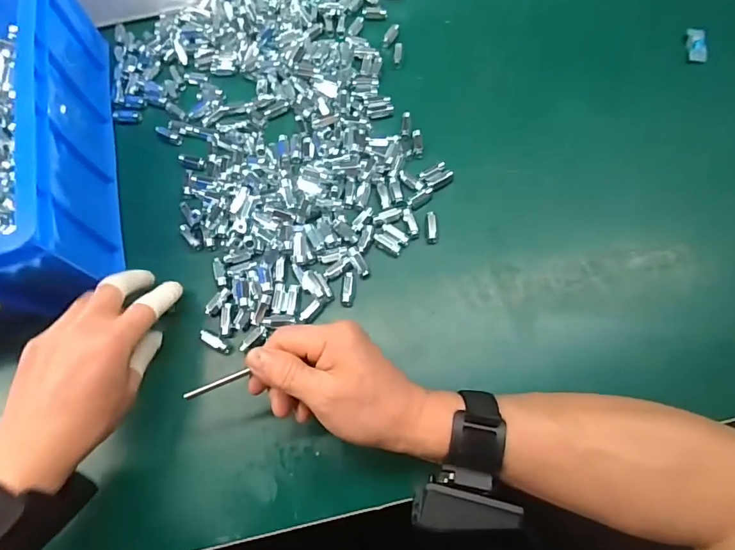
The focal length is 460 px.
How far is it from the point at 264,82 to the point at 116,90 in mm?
164

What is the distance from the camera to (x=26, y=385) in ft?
0.999

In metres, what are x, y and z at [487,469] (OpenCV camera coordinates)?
(0.082, 0.133, 0.315)

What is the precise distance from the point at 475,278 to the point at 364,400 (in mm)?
170

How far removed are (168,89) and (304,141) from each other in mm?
170

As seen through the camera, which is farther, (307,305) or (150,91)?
(150,91)

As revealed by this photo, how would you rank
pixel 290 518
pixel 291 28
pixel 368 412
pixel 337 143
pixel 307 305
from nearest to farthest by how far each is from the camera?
pixel 368 412 → pixel 290 518 → pixel 307 305 → pixel 337 143 → pixel 291 28

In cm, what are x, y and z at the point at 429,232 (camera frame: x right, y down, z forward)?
(5.7, -3.9, 42.3)

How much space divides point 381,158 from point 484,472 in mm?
286

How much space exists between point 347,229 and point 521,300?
16.6 cm

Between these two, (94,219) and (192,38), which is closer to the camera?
(94,219)

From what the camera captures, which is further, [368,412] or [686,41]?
[686,41]

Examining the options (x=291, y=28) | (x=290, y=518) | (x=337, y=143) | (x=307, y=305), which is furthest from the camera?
(x=291, y=28)

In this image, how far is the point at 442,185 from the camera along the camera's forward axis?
0.441 m

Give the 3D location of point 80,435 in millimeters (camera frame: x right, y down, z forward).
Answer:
(-191, 107, 307)

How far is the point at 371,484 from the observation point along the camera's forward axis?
35.3 cm

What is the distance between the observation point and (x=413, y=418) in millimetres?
309

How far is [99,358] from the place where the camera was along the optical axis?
317mm

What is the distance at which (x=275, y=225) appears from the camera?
0.420 m

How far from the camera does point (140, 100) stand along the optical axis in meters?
0.496

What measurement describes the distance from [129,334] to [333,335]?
5.87 inches

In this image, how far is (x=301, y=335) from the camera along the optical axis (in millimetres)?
322

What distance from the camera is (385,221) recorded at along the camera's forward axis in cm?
42.9
